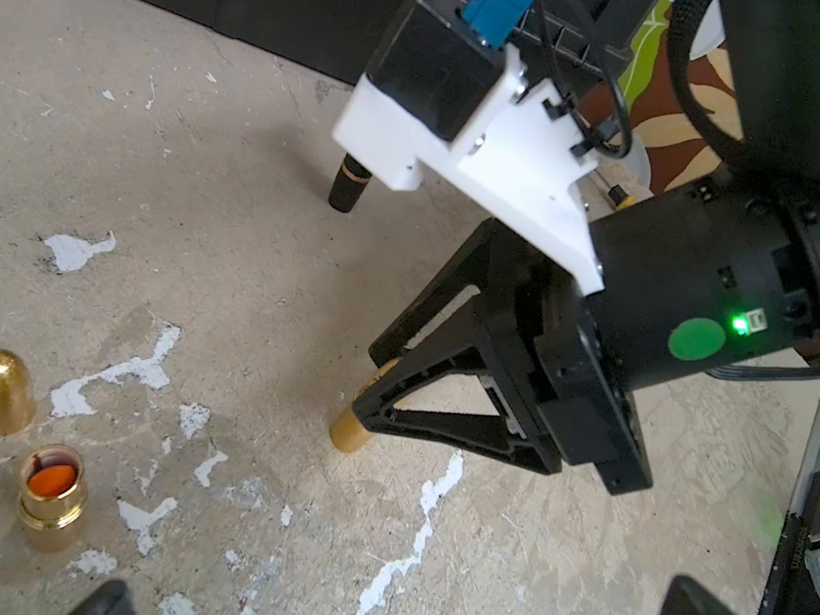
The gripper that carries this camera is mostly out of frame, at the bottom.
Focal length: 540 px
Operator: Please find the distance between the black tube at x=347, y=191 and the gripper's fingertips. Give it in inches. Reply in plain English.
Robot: Something like 11 inches.
